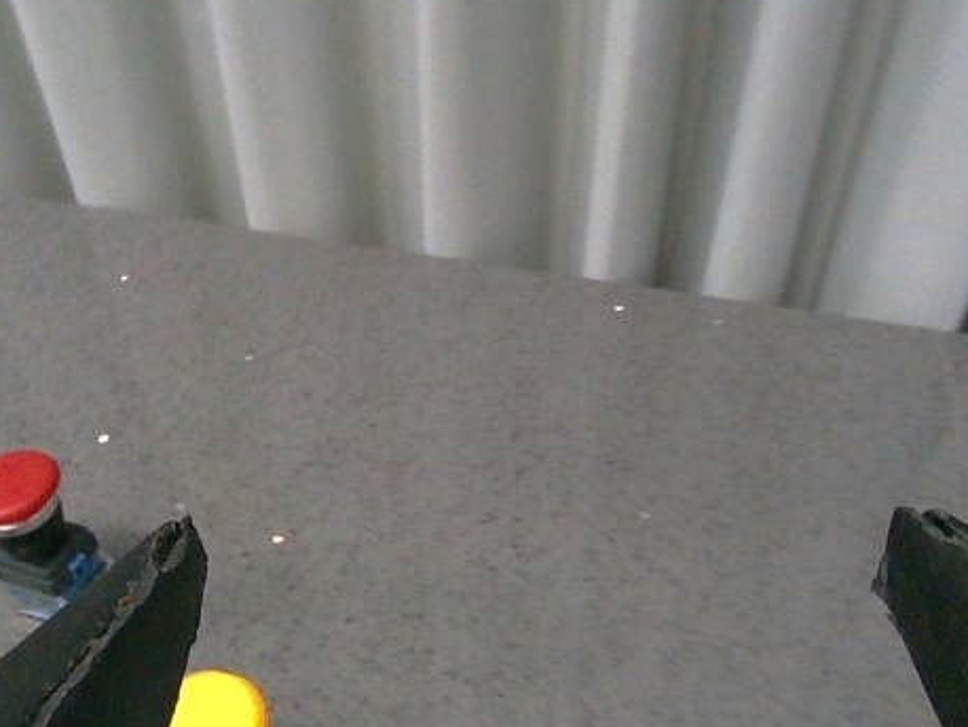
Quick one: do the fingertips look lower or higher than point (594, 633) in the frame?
Higher.

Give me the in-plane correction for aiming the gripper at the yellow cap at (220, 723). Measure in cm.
Left: 7.6 centimeters / down: 14.9 centimeters.

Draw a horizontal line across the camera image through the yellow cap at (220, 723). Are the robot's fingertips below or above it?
Above.

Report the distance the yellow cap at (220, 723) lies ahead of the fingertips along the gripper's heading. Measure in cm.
8.3 centimeters.

